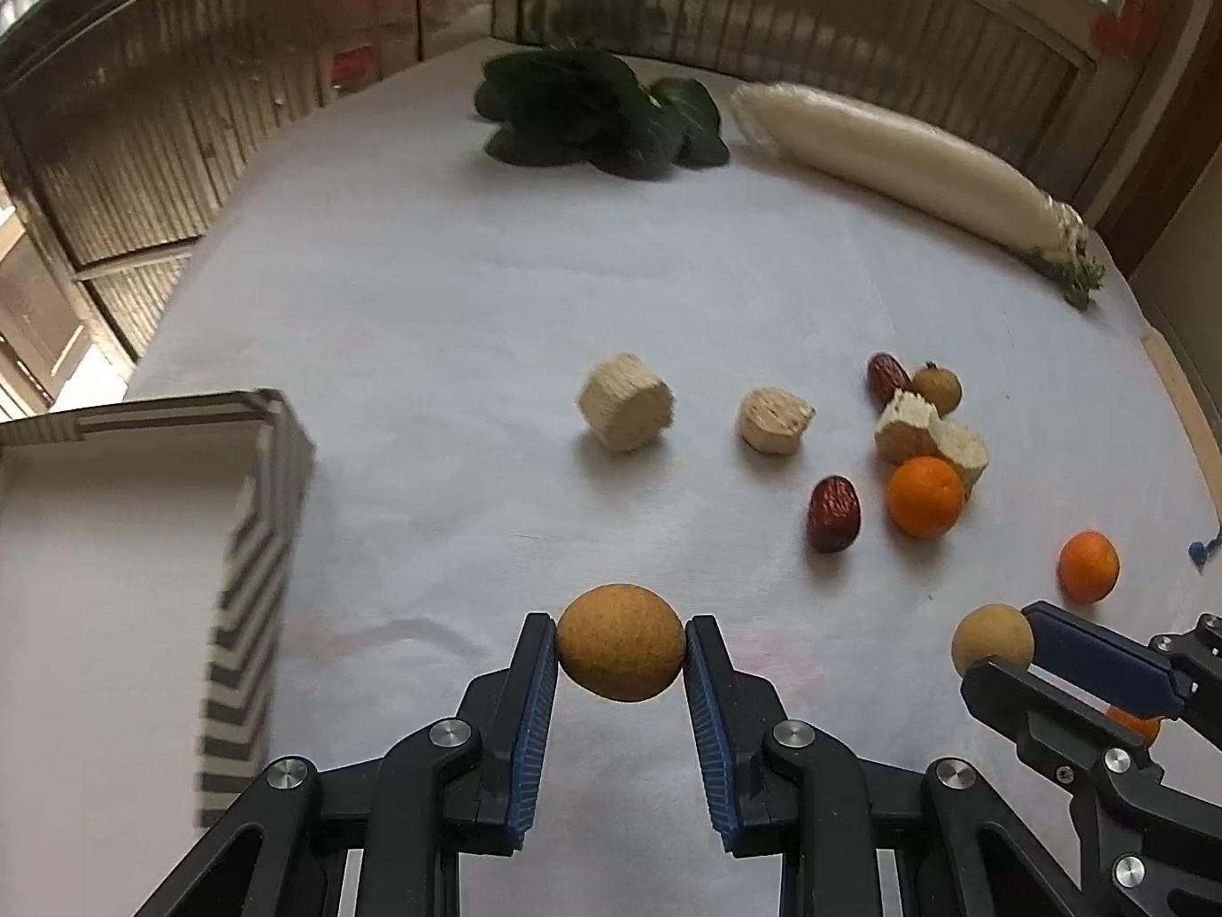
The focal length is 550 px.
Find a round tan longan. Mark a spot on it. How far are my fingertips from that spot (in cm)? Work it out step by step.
Where the fingertips would meet: at (616, 646), depth ~ 13.1 cm
Round tan longan: at (621, 654), depth ~ 10.9 cm
Forward = object depth - fingertip depth = 10.9 - 13.1 = -2.2 cm
Right of the fingertips ~ 0.1 cm
Down from the fingertips ~ -0.4 cm
Total distance = sqrt(forward**2 + right**2 + down**2) = sqrt((-2.2)**2 + 0.1**2 + (-0.4)**2) = 2.2 cm
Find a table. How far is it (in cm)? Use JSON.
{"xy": [413, 298], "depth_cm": 22.8}
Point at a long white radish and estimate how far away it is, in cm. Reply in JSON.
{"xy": [900, 160], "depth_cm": 29.0}
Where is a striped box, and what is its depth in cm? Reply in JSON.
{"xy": [266, 493], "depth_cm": 14.6}
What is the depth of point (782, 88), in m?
0.285
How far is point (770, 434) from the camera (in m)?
0.193
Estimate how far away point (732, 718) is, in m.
0.085
